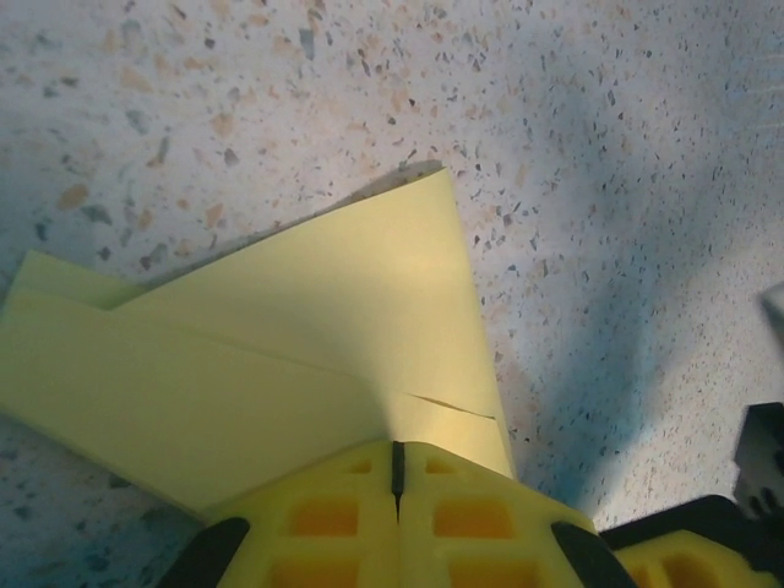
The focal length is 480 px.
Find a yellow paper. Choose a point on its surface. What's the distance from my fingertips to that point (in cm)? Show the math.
Where the fingertips would meet: at (398, 468), depth ≈ 9.3 cm
Yellow paper: at (200, 419), depth ≈ 7.0 cm
Forward = object depth - fingertip depth = 7.0 - 9.3 = -2.3 cm
Right of the fingertips ≈ -2.9 cm
Down from the fingertips ≈ -1.6 cm
Distance = √(forward² + right² + down²) = √((-2.3)² + (-2.9)² + (-1.6)²) = 4.0 cm
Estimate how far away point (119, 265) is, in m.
0.06
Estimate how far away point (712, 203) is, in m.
0.20
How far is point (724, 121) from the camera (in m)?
0.20
